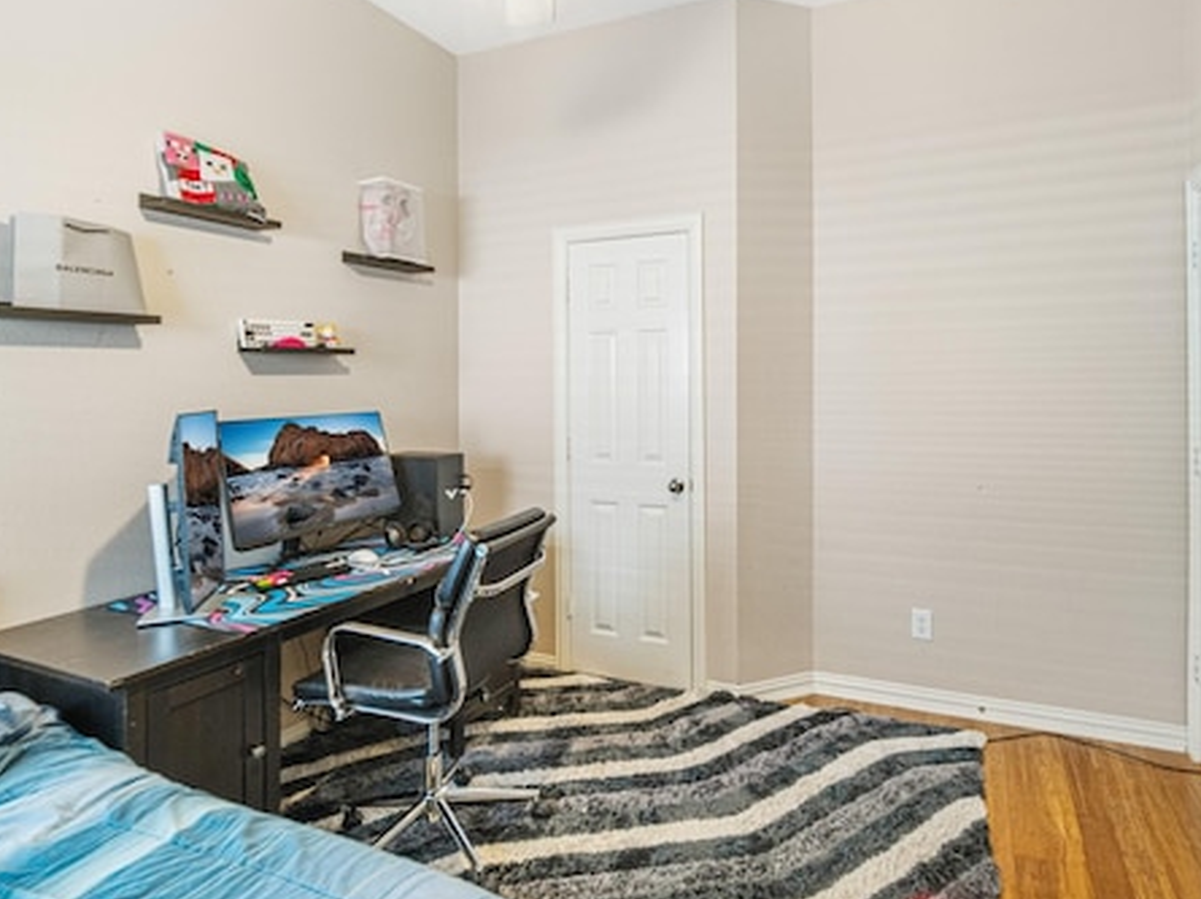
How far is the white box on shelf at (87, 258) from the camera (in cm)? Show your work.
Edge pixels: (11, 259), (138, 268)
Real size ≈ 34.8 cm
Size in the image = √((138 - 11)² + (268 - 259)²) = 127 px
Focal length ≈ 680 px
Distance = focal length × real size / size in the image = 680 × 34.8 / 127 = 186.3 cm
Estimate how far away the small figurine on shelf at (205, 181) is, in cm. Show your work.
Edge pixels: (164, 133), (267, 217)
Real size ≈ 44.3 cm
Size in the image = √((267 - 164)² + (217 - 133)²) = 133 px
Distance = focal length × real size / size in the image = 680 × 44.3 / 133 = 226.5 cm
